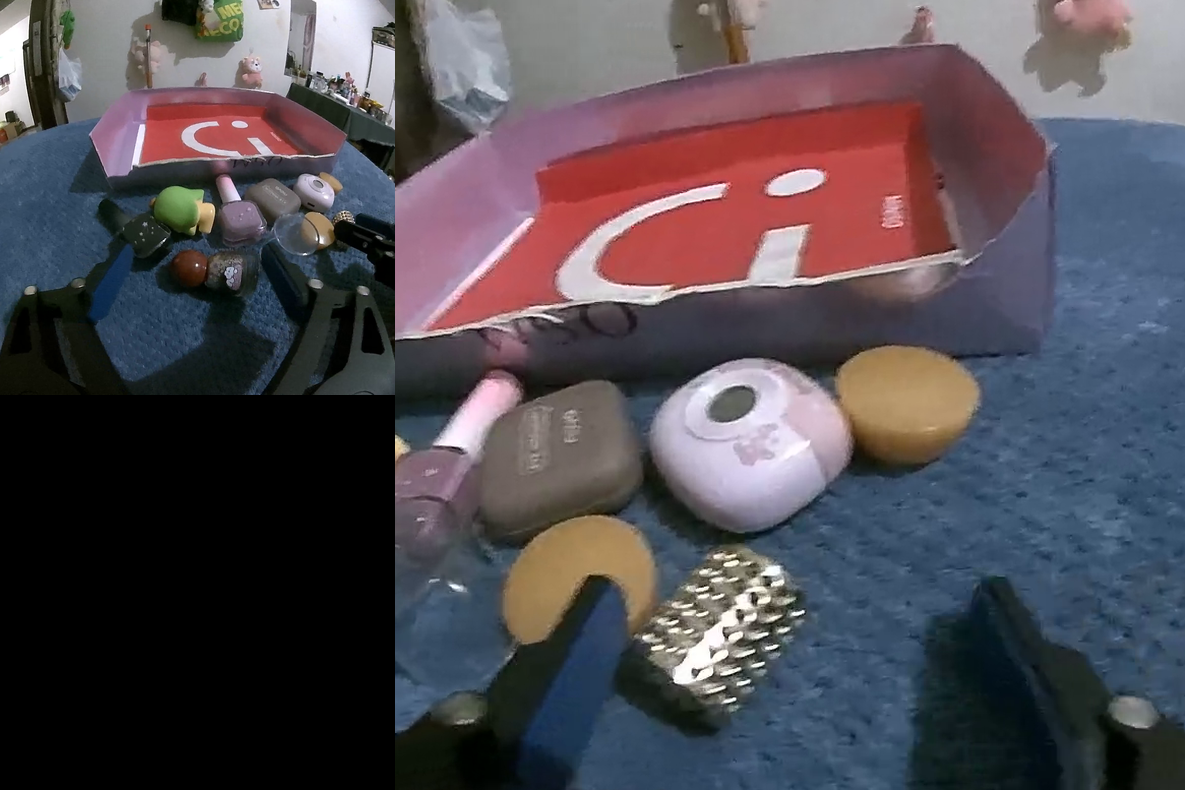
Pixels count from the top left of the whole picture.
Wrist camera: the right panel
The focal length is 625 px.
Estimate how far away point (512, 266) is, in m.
0.320
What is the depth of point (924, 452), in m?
0.152
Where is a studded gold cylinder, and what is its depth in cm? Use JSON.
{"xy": [723, 636], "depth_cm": 10.9}
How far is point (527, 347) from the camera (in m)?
0.193
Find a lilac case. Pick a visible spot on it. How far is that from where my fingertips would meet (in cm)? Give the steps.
Where the fingertips would meet: at (800, 598), depth ≈ 12.9 cm
Lilac case: at (748, 447), depth ≈ 14.3 cm
Ahead = object depth - fingertip depth = 14.3 - 12.9 = 1.4 cm
Right of the fingertips ≈ -1.2 cm
Down from the fingertips ≈ -3.2 cm
Distance = √(ahead² + right² + down²) = √(1.4² + (-1.2)² + (-3.2)²) = 3.7 cm
